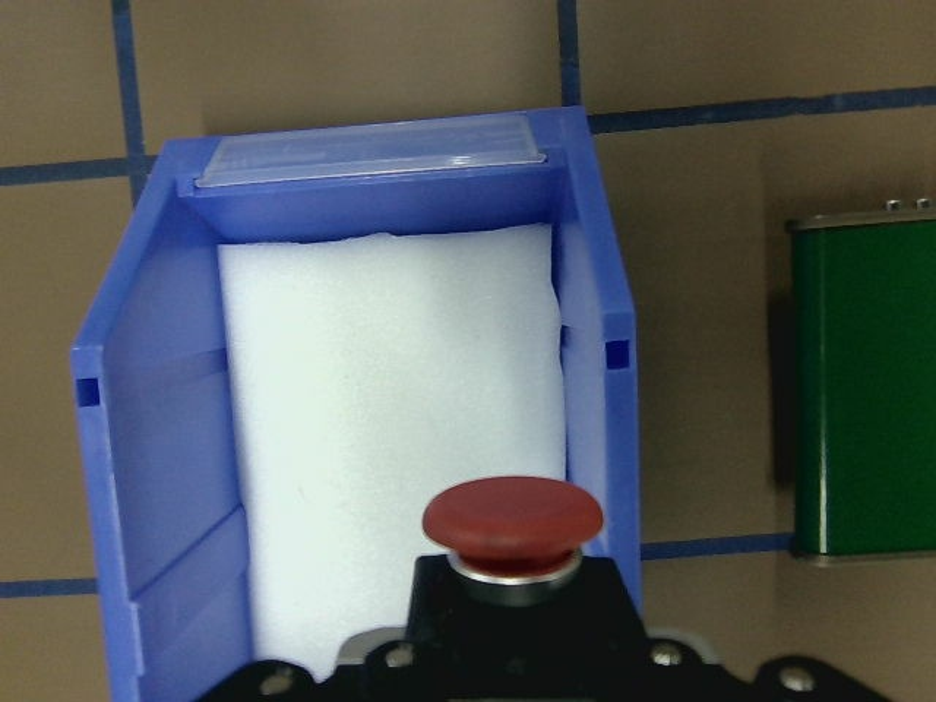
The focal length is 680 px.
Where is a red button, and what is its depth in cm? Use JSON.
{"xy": [515, 525], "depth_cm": 13.6}
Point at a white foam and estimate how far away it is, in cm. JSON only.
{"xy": [398, 376], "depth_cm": 34.8}
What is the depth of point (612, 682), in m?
0.110
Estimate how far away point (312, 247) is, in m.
0.343
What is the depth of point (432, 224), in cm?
34.0
